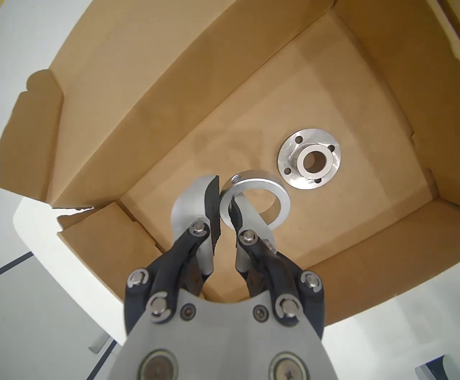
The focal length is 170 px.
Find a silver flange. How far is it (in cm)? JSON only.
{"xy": [317, 160], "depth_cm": 15.7}
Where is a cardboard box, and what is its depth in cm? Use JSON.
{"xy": [153, 96], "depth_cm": 11.7}
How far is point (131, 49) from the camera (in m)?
0.14
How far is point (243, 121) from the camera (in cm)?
16.4
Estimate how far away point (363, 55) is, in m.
0.13
